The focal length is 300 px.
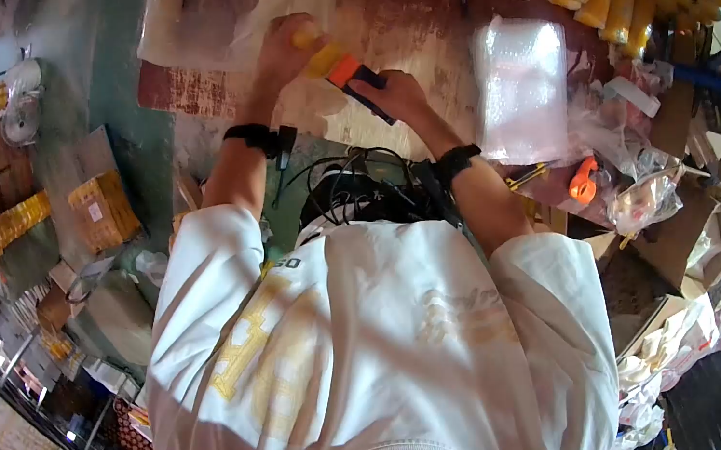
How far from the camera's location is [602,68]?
53.2 cm

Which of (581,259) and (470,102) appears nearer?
(581,259)

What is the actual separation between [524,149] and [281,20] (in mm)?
580

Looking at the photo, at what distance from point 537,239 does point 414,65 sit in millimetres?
494

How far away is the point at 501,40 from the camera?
49.2 cm

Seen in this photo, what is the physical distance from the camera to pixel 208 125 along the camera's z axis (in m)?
1.351

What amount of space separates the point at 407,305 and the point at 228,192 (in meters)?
0.259

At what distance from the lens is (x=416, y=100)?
18.13 inches

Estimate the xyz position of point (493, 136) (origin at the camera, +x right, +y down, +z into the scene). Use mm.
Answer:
(295, -198, 595)

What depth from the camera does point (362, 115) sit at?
2.257 ft

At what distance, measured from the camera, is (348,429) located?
16.8 centimetres

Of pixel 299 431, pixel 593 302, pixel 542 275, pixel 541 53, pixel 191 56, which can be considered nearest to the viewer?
pixel 299 431

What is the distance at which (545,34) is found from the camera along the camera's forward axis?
0.465 meters

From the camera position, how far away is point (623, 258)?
3.903ft

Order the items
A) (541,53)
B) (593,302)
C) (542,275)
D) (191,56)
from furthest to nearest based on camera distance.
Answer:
(191,56)
(541,53)
(542,275)
(593,302)

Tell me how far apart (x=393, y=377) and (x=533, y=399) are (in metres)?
0.116

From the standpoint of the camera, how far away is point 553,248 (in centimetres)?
32.4

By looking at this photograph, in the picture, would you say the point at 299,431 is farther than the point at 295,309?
No

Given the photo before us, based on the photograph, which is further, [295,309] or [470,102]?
[470,102]

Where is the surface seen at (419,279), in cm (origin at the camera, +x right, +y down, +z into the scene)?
(5.9, 5.5, 29.4)

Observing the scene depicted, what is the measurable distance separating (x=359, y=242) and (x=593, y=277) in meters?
0.313

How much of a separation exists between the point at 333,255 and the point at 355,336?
168mm

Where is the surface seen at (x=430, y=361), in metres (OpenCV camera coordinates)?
(0.054, 0.107, 0.211)
